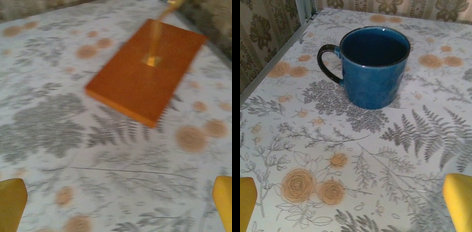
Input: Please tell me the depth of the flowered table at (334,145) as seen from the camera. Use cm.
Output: Its depth is about 25.1 cm.
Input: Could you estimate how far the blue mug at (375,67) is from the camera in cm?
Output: 21.5 cm, roughly.
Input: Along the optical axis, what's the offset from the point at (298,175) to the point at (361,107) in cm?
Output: Around 5.6 cm deeper.
